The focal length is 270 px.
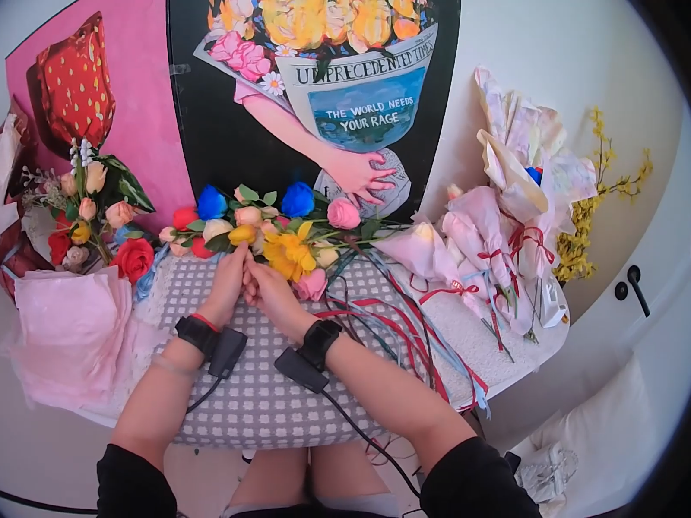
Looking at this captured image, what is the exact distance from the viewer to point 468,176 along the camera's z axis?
1.790ft

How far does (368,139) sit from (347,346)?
0.34 metres

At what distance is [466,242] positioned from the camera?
1.540ft

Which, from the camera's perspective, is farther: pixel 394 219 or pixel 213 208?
pixel 394 219

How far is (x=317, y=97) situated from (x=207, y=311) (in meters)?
0.36

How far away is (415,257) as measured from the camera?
462 millimetres

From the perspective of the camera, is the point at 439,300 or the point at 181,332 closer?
the point at 181,332

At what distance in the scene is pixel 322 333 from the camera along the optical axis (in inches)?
12.45

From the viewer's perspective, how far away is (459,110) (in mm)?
414

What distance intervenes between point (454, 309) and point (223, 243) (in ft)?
1.40

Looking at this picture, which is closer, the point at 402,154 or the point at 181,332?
the point at 181,332

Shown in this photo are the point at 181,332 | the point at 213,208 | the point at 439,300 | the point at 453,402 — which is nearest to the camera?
the point at 181,332

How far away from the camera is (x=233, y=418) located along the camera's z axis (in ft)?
0.89

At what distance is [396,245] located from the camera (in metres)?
0.47

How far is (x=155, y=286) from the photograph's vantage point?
0.38m

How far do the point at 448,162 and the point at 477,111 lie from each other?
12.9 cm

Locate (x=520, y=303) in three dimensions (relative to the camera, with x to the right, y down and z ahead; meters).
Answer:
(0.337, 0.085, 0.420)

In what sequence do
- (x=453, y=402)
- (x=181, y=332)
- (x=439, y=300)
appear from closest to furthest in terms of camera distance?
(x=181, y=332) → (x=453, y=402) → (x=439, y=300)

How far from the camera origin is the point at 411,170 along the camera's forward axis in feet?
1.63

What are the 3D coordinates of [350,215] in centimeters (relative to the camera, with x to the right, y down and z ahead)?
(0.9, -7.2, 44.1)

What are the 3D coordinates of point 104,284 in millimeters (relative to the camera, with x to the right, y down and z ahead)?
(-371, 44, 283)

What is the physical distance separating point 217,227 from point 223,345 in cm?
21.3

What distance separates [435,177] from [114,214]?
0.60 meters
